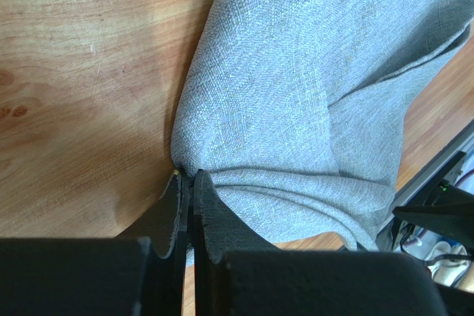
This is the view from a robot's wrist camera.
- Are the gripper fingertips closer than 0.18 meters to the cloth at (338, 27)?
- Yes.
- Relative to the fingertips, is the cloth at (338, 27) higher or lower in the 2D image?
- Higher.
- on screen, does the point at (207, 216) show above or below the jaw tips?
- Below.
